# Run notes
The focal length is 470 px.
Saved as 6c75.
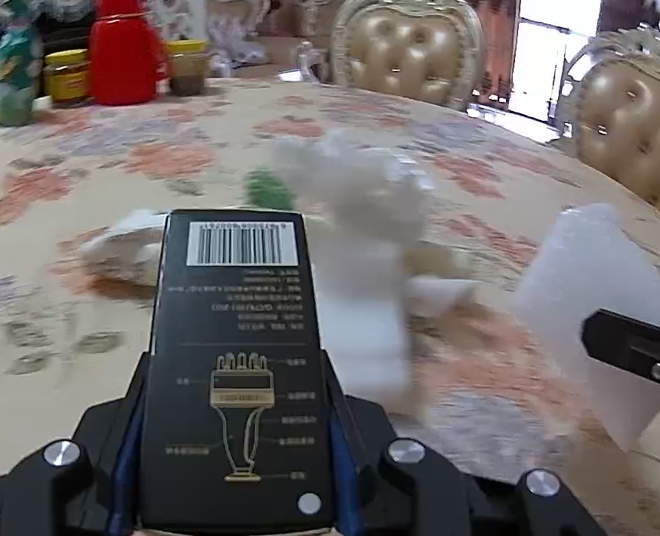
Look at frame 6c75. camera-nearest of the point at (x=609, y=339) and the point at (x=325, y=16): The point at (x=609, y=339)
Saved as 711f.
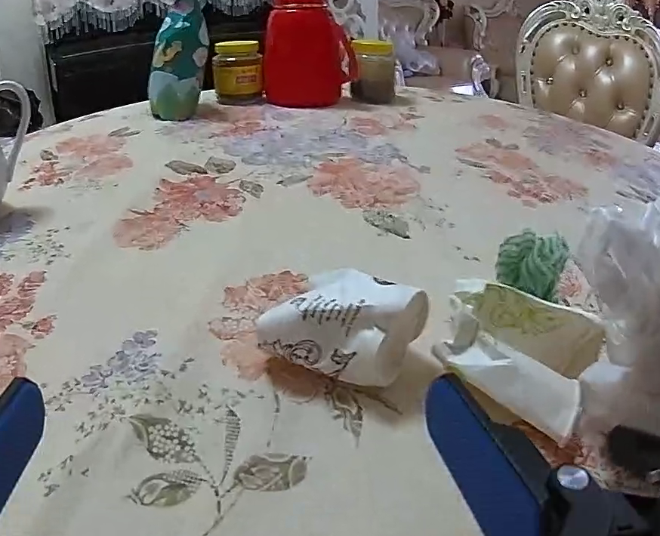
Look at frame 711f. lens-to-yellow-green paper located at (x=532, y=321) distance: 21.5cm
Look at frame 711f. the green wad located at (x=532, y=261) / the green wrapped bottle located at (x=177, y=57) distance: 61.4cm
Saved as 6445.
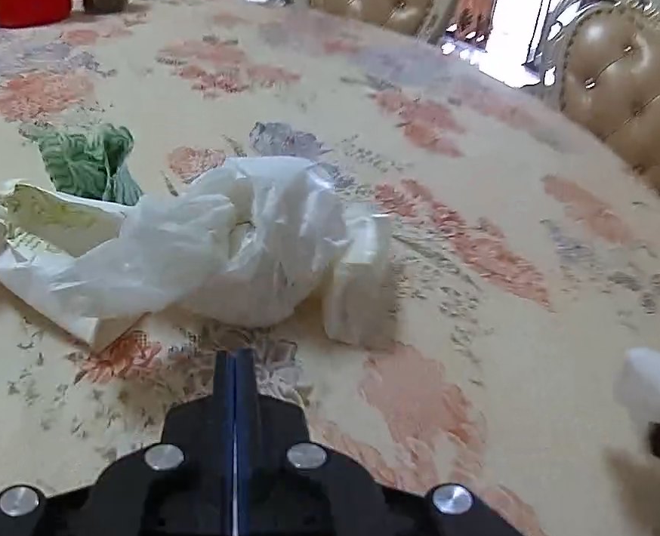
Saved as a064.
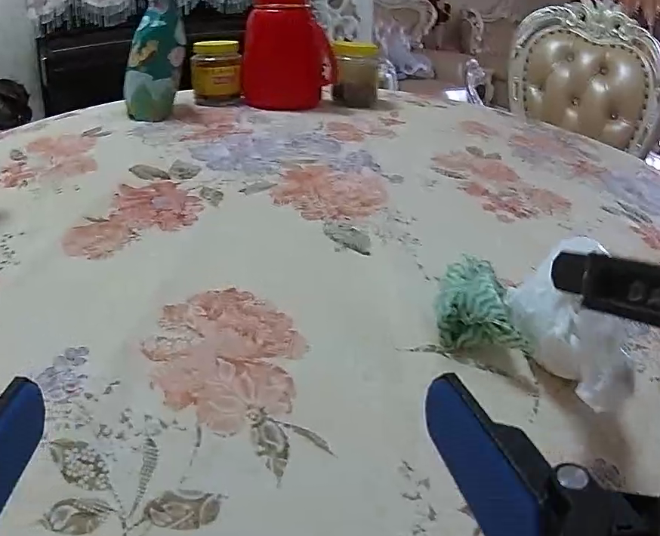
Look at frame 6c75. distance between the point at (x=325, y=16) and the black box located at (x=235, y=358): 476.1cm
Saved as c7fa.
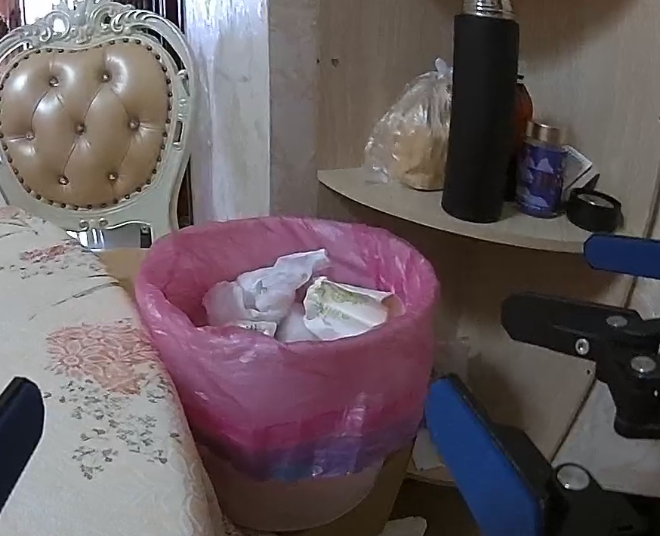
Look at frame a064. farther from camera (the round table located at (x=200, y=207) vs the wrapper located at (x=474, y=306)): The round table
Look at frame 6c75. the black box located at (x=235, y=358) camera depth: 9.7cm
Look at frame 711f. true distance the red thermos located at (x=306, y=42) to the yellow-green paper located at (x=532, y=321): 64.1cm
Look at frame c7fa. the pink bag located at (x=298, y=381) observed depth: 26.2cm
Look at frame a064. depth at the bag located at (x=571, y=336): 22.5cm
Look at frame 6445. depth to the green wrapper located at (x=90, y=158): 19.0cm
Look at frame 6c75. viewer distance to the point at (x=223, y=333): 10.0cm
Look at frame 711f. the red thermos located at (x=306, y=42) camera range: 70.4cm
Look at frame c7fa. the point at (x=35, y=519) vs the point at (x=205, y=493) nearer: The point at (x=35, y=519)
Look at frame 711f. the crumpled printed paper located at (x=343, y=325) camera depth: 21.5cm
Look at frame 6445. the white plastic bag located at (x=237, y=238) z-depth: 17.8cm
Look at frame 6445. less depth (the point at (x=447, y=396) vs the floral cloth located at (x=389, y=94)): The point at (x=447, y=396)
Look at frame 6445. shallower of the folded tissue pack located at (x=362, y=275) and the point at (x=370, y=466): The point at (x=370, y=466)
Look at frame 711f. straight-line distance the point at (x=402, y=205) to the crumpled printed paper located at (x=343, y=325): 23.5cm
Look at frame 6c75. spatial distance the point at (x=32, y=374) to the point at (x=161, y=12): 270.7cm
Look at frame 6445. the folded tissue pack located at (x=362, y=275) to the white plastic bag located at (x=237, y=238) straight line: 5.7cm
